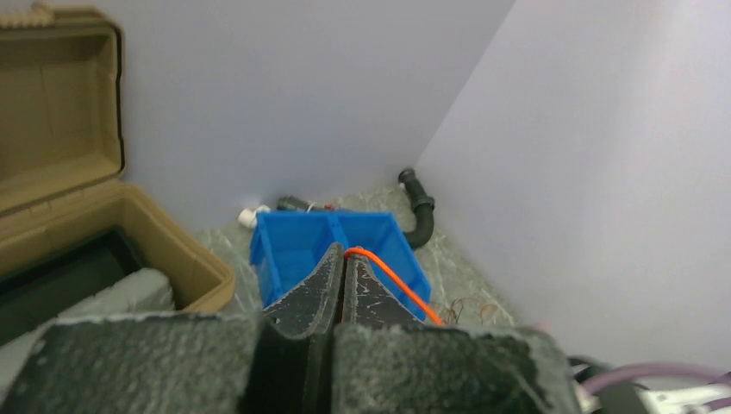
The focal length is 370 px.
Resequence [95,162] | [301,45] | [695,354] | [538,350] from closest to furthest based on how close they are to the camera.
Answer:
[538,350]
[95,162]
[301,45]
[695,354]

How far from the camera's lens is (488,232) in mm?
995

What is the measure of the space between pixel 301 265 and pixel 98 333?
29.59 inches

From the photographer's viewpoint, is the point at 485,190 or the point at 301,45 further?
the point at 485,190

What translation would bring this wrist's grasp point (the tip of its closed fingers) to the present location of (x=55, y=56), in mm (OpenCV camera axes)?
(-326, -182, 246)

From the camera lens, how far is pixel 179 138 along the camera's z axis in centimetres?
58.3

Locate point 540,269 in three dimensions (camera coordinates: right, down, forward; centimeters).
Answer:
(43.1, 14.8, 91.0)

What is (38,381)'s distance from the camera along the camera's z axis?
3.0 cm

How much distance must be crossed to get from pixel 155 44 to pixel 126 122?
12.2 cm

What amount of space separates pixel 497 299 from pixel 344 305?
0.951m

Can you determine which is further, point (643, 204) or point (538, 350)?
point (643, 204)

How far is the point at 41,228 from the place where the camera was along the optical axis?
0.458 meters

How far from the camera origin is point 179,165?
0.619 m

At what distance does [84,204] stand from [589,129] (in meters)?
0.906

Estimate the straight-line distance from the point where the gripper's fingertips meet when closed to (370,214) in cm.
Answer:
66.3

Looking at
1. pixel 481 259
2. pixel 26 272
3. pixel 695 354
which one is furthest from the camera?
pixel 481 259

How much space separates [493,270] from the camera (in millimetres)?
1007

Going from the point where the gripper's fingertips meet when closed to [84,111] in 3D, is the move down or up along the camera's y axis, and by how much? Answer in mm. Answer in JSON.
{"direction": "up", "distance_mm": 140}

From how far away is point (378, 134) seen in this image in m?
0.897

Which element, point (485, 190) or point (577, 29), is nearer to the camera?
point (577, 29)

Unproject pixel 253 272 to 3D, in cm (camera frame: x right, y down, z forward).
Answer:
(-21.7, 12.3, 73.0)

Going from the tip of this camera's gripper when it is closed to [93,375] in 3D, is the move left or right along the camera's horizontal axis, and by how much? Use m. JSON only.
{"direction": "left", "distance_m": 0.017}

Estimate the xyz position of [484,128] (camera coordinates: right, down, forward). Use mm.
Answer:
(305, -204, 942)

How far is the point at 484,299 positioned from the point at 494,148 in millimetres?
379

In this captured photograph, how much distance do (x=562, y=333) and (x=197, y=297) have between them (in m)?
0.831

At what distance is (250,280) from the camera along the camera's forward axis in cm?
71.2

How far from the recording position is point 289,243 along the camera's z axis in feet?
2.529
